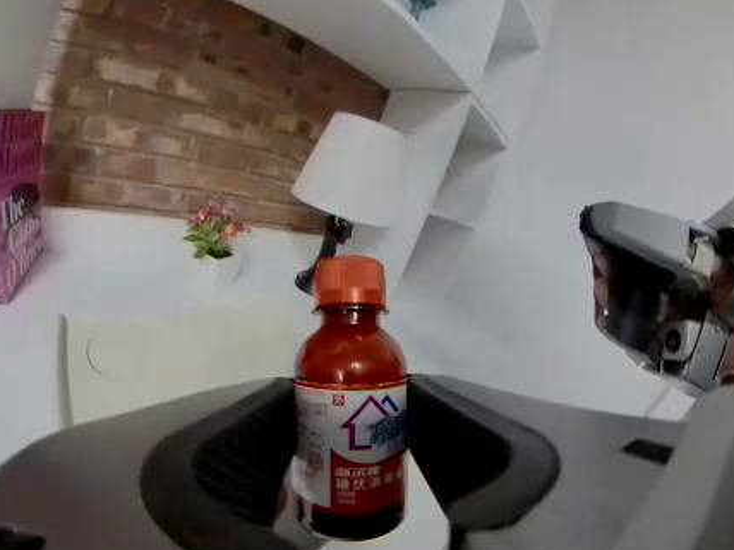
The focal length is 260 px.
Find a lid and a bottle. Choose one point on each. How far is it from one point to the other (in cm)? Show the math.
Lid: at (350, 280), depth ≈ 10.9 cm
Bottle: at (350, 370), depth ≈ 9.6 cm
Difference in the image plane ≈ 3.5 cm
Depth difference = 10.9 − 9.6 = 1.3 cm
Distance = √(difference in the image plane² + depth difference²) = √(3.5² + 1.3²) = 3.7 cm
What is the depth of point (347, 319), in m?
0.107
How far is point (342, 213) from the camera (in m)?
0.420
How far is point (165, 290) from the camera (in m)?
0.378
